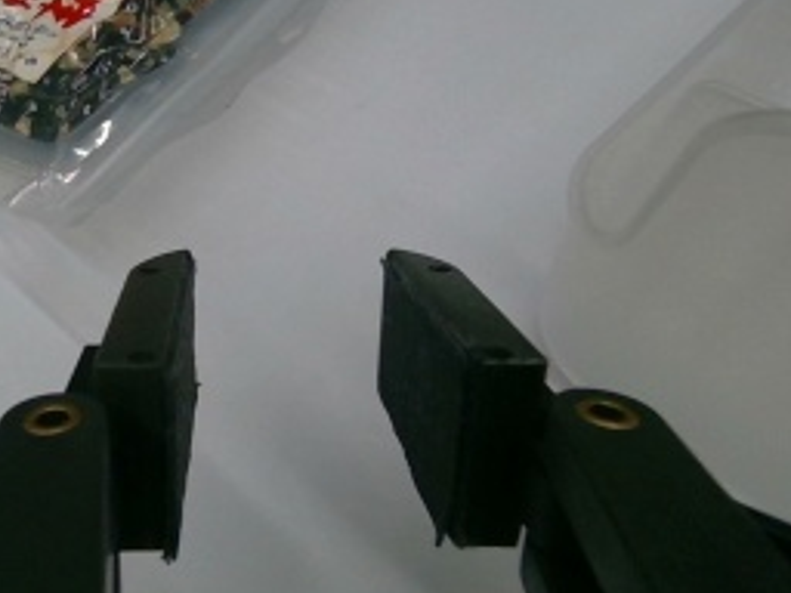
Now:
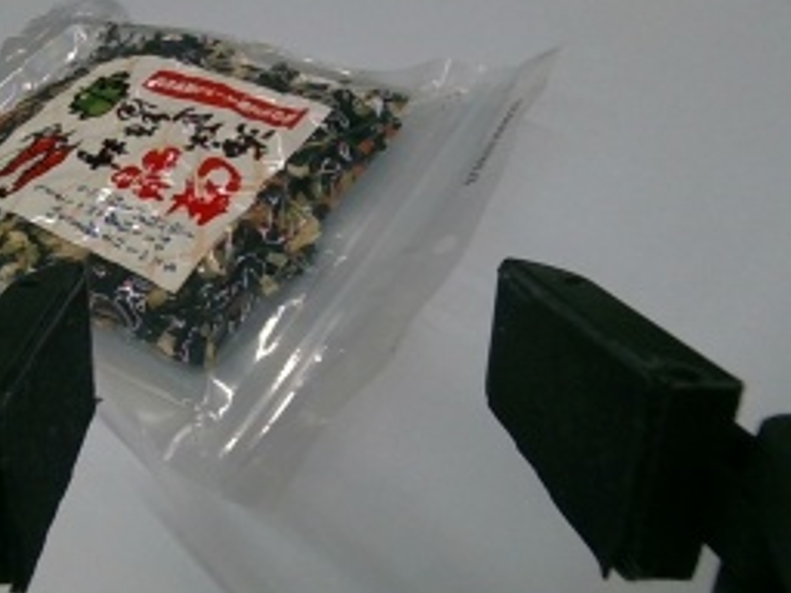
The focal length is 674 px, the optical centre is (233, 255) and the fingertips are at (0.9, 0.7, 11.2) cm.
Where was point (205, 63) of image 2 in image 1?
out of view
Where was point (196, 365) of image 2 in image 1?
[49, 141]
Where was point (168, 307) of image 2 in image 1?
[27, 95]
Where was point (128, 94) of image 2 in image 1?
out of view
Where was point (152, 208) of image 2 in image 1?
[19, 14]
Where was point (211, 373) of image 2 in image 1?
[63, 146]
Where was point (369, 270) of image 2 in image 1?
[221, 61]
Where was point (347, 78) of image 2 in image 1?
out of view
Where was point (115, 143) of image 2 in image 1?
out of view
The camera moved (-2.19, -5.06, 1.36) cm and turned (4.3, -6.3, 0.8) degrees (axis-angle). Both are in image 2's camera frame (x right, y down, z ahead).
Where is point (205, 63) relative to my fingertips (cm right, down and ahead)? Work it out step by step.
Same point in image 1: out of view, so can't triangulate
Estimated depth: about 29.0 cm
Right of the camera = (x - centre x) * depth / focal length = (205 - 233) * 29.0 / 674 = -1.2 cm
Down from the camera = (y - centre y) * depth / focal length = (63 - 255) * 29.0 / 674 = -8.3 cm
From the fingertips = (right, down, depth) - fingertips = (-1.2, -8.3, 29.0) - (0.9, 0.7, 11.2) = (-2.1, -9.0, 17.8) cm
Between the fingers? no
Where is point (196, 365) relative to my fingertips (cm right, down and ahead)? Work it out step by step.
Same point in image 1: (49, 141)
Lens distortion: small
With the camera's turn undone = (49, 141) rotated by (-4.3, 6.3, -0.8) degrees = (127, 197)
Disparity in y = 197 - 365 = -168 px
Pixels from centre = 197 - 255 = -58 px
Depth = (focal length * move down - pixels from centre * move ahead) / disparity = (674 * (-5.06) - (-58) * 1.36) / (-168) = (-3410.44 - (-78.88)) / (-168) = -3331.56 / (-168) = 19.8 cm
Right of the camera = (x - centre x) * depth / focal length = (196 - 233) * 19.8 / 674 = -1.1 cm
Down from the camera = (y - centre y) * depth / focal length = (365 - 255) * 19.8 / 674 = 3.2 cm
From the fingertips = (right, down, depth) - fingertips = (-1.1, 3.2, 19.8) - (0.9, 0.7, 11.2) = (-2.0, 2.5, 8.6) cm
Between the fingers? no
